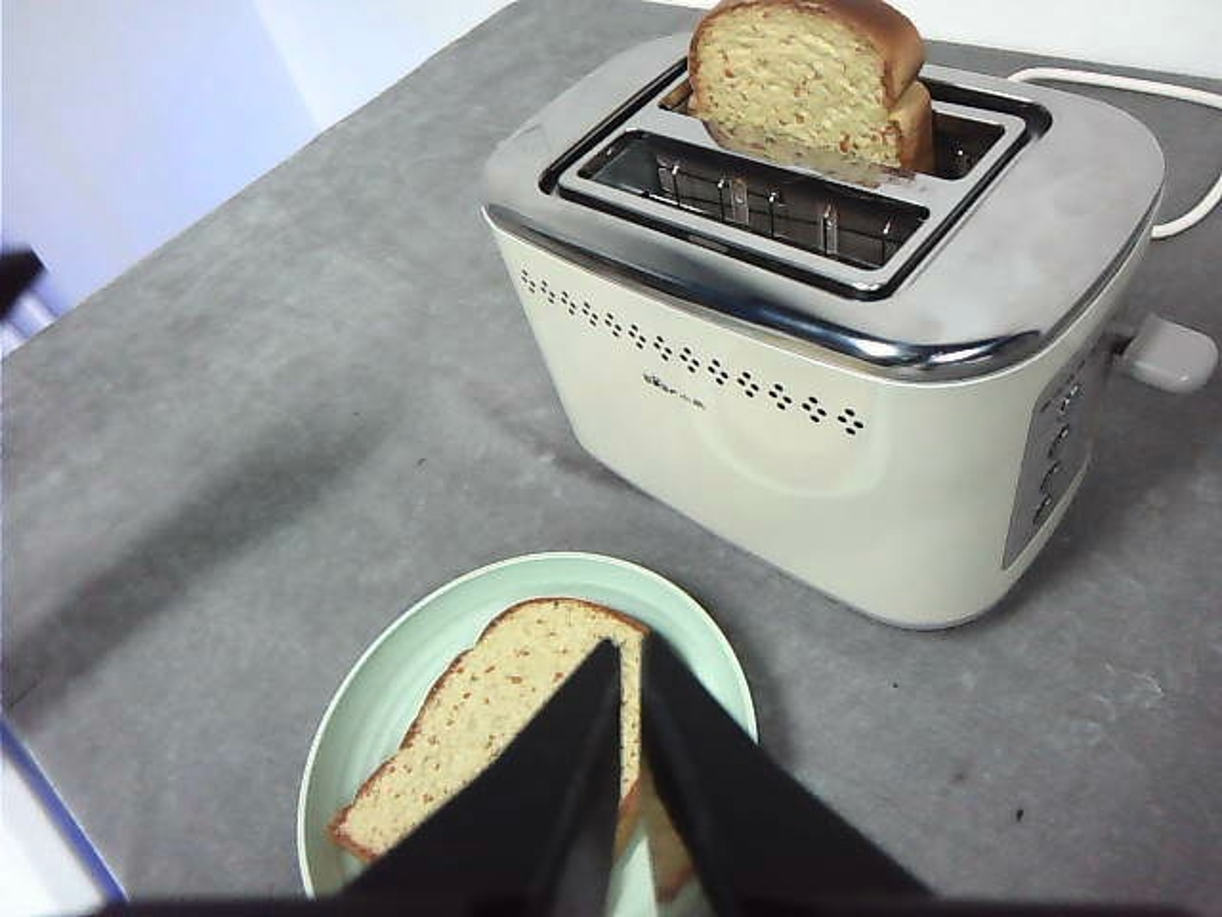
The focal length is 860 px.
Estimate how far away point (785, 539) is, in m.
0.38
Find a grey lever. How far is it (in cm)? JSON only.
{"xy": [1169, 352], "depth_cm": 30.7}
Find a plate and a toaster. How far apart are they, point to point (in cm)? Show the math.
Plate: pixel (384, 690), depth ≈ 41.7 cm
Toaster: pixel (821, 423), depth ≈ 30.0 cm
Offset across the image ≈ 22.3 cm
Depth offset = 41.7 - 30.0 = 11.7 cm
Distance = sqrt(offset across the image^2 + depth offset^2) = sqrt(22.3^2 + 11.7^2) = 25.2 cm
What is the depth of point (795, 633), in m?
0.41
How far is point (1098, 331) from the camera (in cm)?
28.7
